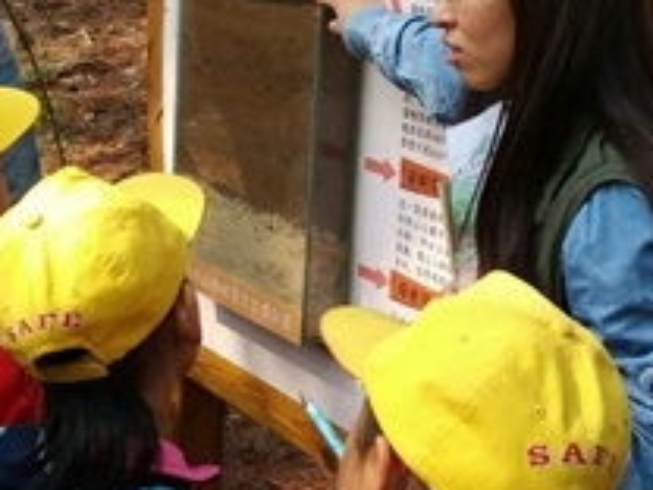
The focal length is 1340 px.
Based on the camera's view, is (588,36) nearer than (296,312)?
Yes

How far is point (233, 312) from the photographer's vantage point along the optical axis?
3.09 m

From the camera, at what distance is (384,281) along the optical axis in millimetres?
2725

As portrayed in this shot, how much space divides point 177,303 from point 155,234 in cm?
12

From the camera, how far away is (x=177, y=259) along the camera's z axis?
6.24 ft

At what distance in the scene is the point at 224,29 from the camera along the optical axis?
2.98 m

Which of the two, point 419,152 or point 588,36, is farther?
point 419,152

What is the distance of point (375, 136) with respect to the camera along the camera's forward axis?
8.79 ft

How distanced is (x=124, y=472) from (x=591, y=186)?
0.72 metres

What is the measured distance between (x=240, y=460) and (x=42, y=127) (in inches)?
137

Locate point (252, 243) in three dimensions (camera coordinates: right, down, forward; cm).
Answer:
(-16, 0, 299)

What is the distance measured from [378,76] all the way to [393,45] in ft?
0.75

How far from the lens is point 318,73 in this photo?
2708 millimetres

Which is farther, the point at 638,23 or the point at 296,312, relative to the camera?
the point at 296,312

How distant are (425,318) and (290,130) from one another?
58.8 inches

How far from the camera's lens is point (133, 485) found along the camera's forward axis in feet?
5.64

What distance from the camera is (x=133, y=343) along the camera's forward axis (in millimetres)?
1829

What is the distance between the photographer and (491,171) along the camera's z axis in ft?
6.36

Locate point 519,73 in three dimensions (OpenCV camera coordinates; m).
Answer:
(0.27, -0.24, 1.88)

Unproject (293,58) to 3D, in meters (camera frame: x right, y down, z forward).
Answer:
(-0.07, -0.39, 2.78)

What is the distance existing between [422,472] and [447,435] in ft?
0.14
